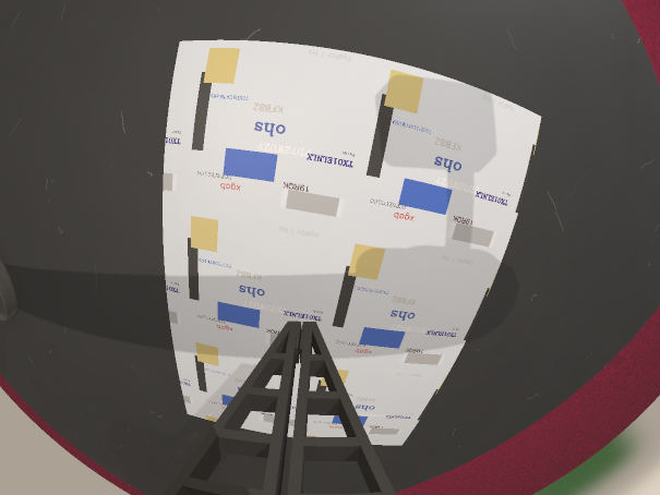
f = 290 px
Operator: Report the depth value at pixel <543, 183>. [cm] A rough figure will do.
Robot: It's about 15 cm away.
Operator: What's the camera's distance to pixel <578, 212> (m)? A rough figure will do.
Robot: 0.15 m, roughly.
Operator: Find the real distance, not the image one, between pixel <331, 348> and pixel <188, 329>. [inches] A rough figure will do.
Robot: About 4 in, straight-line.
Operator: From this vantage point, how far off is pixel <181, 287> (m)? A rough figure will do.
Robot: I'd say 0.17 m.
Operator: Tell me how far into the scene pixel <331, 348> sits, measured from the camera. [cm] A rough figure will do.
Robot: About 19 cm from the camera.
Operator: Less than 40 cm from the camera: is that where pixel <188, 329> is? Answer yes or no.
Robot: Yes
